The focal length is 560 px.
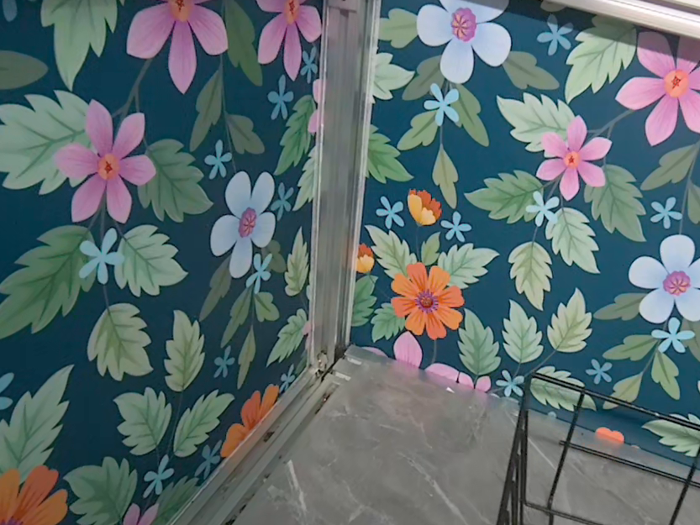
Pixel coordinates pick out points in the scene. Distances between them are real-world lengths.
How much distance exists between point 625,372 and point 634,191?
0.19 metres

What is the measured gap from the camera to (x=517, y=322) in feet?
1.95

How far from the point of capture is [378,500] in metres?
0.49

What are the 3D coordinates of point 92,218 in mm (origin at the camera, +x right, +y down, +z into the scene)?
(-147, -22, 382)

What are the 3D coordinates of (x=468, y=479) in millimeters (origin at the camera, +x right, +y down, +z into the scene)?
(113, 194, 511)

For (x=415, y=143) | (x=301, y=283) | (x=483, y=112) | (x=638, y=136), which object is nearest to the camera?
(x=638, y=136)

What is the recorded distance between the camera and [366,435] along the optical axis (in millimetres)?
554

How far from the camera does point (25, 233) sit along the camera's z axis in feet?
1.14

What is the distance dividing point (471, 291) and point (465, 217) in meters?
0.08

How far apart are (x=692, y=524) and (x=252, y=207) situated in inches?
19.48

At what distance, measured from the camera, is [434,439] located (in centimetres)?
55.4

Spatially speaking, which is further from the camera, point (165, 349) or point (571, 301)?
point (571, 301)

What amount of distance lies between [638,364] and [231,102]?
1.473 feet

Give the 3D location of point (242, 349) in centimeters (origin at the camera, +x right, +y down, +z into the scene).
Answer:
(-9.7, 8.1, 57.3)

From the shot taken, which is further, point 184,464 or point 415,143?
point 415,143

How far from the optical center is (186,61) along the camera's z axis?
41.7 cm

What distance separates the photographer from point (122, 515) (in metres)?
0.47

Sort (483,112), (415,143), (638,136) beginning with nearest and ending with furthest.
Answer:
(638,136) < (483,112) < (415,143)

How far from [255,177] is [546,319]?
31.7cm

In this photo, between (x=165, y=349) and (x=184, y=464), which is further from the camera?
(x=184, y=464)

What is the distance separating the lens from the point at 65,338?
1.268 feet

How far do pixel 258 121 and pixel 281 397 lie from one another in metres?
0.30

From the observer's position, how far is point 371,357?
67.8cm
